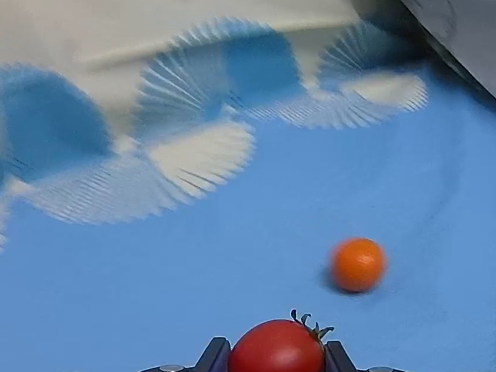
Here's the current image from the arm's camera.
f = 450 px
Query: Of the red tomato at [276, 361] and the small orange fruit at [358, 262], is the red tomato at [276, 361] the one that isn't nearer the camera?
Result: No.
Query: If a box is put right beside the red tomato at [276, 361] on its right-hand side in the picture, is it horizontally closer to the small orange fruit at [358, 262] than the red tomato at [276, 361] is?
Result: Yes.
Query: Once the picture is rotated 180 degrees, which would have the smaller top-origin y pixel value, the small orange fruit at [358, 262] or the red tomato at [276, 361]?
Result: The red tomato.
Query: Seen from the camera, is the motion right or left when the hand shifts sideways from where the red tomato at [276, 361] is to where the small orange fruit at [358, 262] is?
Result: Right.
